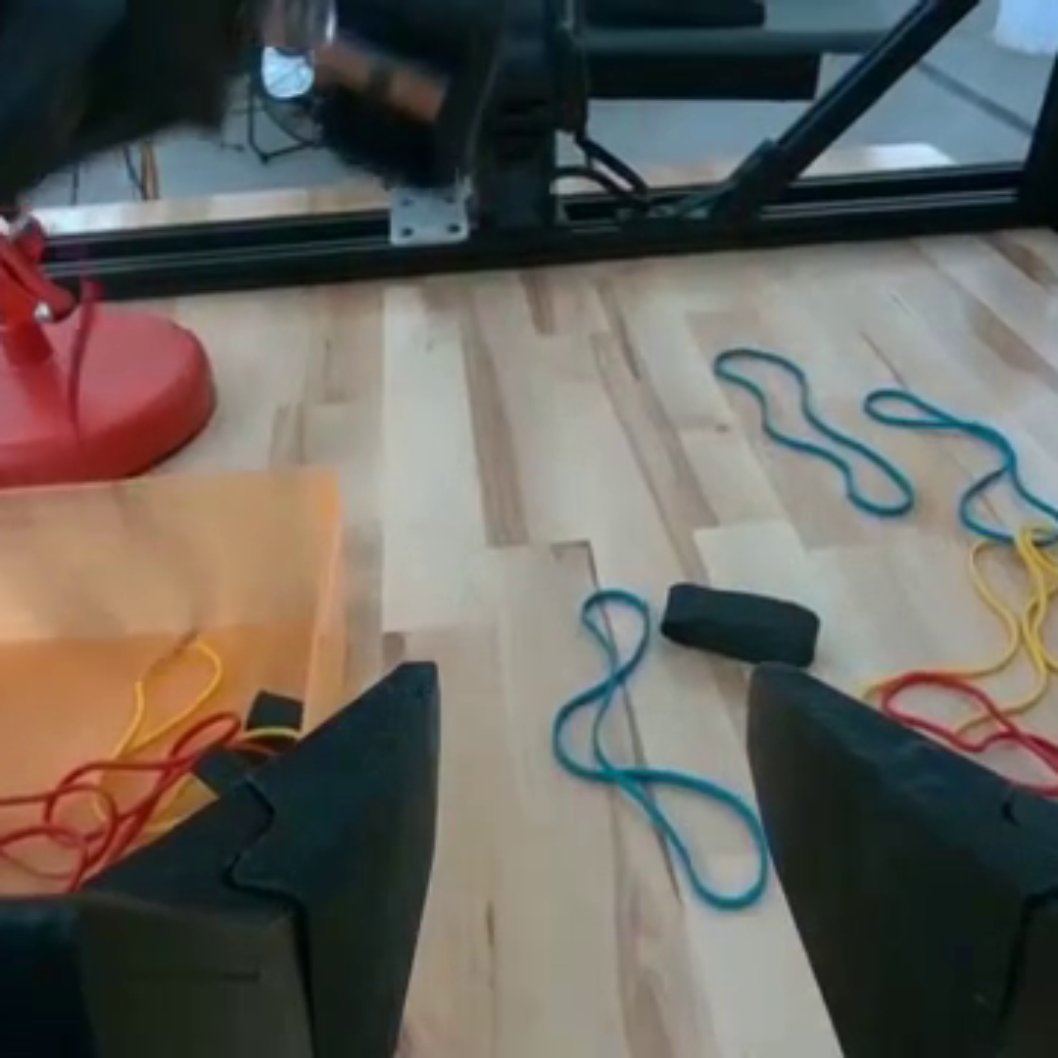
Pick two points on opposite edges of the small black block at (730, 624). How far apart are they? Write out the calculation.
Actual span ≈ 5.4 cm
Opposite edges: (664, 611), (816, 641)
Apparent span = sqrt((816 - 664)^2 + (641 - 611)^2) = 155 px
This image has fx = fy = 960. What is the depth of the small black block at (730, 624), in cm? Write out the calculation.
Distance = focal length * actual span / apparent span = 960 * 5.4 / 155 = 33.4 cm
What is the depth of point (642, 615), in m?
0.37
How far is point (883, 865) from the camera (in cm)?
7.5
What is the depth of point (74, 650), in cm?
36.3
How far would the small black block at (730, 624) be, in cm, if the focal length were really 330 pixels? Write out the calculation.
Distance = focal length * actual span / apparent span = 330 * 5.4 / 155 = 11.5 cm
